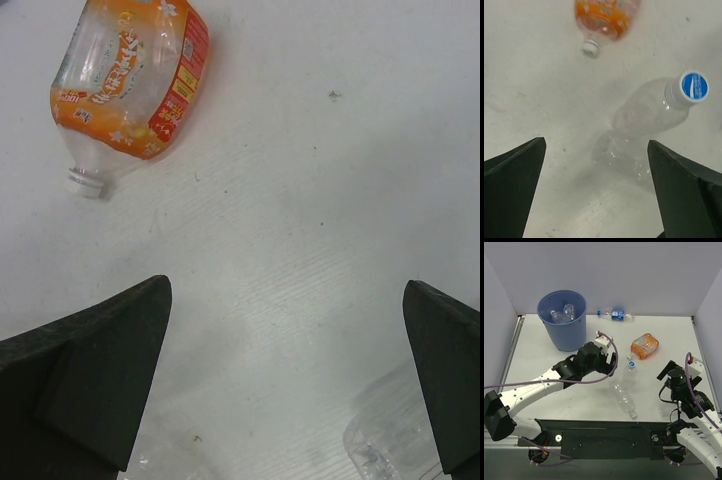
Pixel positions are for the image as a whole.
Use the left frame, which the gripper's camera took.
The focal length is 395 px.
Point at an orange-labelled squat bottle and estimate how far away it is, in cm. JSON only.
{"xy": [127, 75], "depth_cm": 33.6}
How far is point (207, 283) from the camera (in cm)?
34.0
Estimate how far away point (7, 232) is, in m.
0.399
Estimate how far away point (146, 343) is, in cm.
12.3
